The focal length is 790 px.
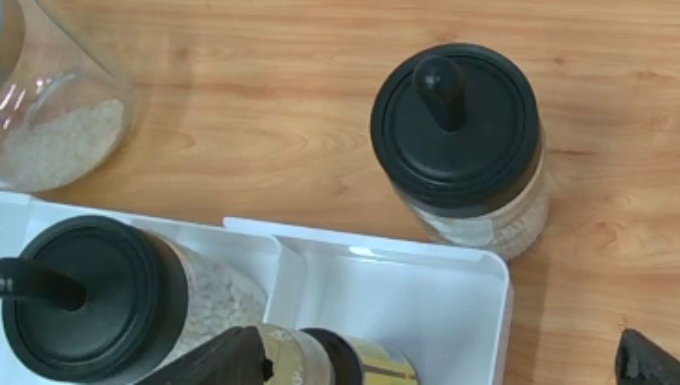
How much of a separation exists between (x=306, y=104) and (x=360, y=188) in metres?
0.06

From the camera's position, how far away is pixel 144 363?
0.30 metres

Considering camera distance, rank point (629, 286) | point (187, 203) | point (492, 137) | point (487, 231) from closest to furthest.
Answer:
1. point (492, 137)
2. point (487, 231)
3. point (629, 286)
4. point (187, 203)

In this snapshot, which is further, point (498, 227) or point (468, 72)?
point (498, 227)

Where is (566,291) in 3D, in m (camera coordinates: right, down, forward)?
(0.107, 0.047, 0.362)

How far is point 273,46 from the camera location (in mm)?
445

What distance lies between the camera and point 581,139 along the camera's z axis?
382 mm

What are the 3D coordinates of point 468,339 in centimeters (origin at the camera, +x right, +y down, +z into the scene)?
(6.1, 7.0, 36.7)

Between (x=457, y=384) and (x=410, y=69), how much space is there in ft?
0.50

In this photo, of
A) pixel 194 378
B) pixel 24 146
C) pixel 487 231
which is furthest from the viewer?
pixel 24 146

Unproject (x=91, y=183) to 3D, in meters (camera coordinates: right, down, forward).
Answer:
(-0.131, -0.004, 0.451)

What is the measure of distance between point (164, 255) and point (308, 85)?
0.16 m

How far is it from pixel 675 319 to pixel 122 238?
23.9 centimetres

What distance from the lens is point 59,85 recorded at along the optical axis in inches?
15.35

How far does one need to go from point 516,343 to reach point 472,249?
5.8 centimetres

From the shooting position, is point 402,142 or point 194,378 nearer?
point 194,378

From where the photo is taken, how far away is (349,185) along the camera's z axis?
410mm

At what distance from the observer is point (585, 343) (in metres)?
0.35

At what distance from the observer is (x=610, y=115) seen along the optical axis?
0.38 m

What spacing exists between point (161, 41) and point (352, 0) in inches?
4.34

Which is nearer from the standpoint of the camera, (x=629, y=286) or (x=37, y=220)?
(x=629, y=286)

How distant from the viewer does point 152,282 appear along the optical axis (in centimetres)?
29.6

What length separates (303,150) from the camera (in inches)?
16.63
